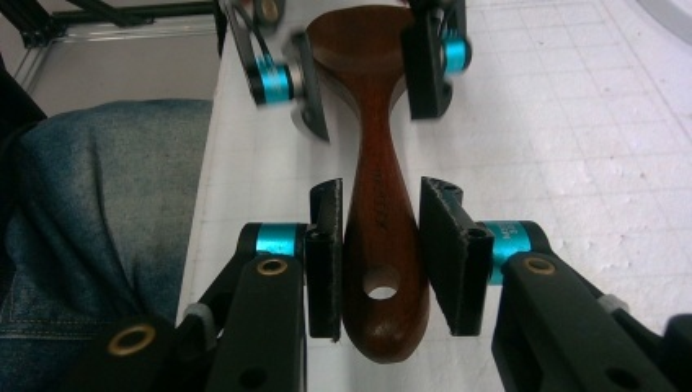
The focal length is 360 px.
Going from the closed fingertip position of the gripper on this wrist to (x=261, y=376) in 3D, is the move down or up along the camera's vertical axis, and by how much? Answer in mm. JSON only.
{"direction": "down", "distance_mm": 17}

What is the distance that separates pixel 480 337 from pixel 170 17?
1555 millimetres

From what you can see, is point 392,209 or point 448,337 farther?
point 448,337

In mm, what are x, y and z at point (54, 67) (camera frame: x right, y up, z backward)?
(-1026, 449, -1241)

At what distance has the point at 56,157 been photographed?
26.8cm

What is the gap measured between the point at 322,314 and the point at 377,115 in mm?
84

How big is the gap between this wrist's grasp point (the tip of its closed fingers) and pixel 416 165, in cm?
7.5

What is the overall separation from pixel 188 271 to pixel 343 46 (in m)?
0.132

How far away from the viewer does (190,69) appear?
3.893ft

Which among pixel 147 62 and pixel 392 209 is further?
pixel 147 62

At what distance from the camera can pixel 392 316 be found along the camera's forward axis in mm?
78

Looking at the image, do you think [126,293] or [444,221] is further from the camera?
[126,293]

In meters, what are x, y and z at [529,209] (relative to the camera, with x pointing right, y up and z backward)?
(0.086, -0.007, -0.164)

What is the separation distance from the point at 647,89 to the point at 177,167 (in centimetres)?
30.7

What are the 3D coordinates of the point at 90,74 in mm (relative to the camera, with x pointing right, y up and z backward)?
(-879, 417, -1212)

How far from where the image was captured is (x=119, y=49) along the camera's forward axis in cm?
126.2

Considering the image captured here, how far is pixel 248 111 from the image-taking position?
0.669ft

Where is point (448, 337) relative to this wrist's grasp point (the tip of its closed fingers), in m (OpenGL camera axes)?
(0.032, -0.050, -0.029)

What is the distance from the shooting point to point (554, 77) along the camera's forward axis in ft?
0.660

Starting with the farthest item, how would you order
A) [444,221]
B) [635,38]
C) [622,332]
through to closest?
[635,38] → [444,221] → [622,332]

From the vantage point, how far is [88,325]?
22.9 cm

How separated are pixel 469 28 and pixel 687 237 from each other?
0.160m

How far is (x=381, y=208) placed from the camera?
0.303ft

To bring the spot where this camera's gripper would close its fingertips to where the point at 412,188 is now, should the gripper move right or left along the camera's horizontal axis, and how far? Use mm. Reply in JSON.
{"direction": "right", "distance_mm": 24}

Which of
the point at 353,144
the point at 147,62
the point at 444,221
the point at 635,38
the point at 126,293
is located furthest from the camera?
the point at 147,62

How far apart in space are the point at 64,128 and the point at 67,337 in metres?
0.164

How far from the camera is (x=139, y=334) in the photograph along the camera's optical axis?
0.052 m
